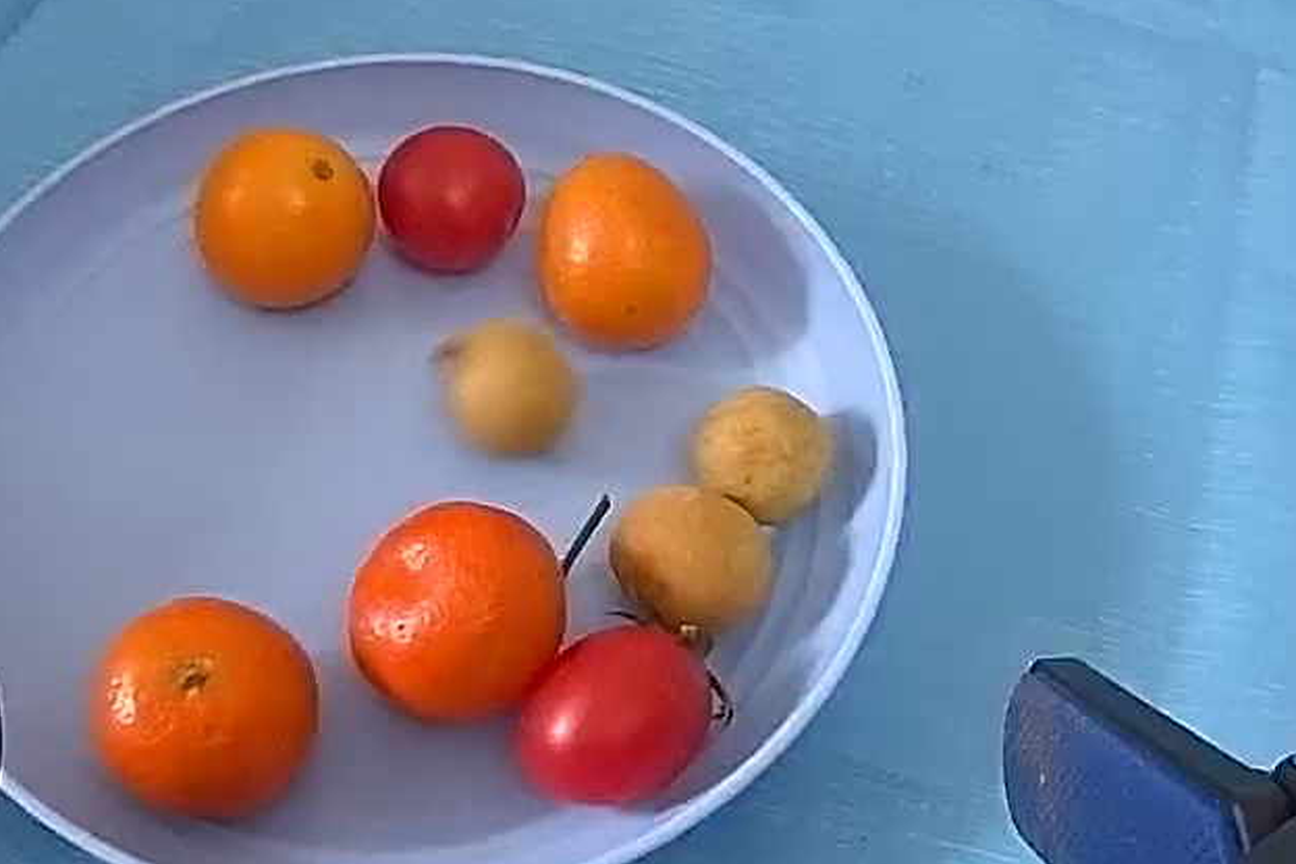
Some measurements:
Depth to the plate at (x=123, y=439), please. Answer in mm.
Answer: Depth: 307 mm.
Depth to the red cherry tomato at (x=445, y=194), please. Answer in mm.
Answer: Depth: 325 mm.
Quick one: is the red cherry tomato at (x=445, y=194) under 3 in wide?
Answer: Yep
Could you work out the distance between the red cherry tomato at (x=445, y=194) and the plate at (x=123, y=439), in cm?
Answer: roughly 8.4 cm
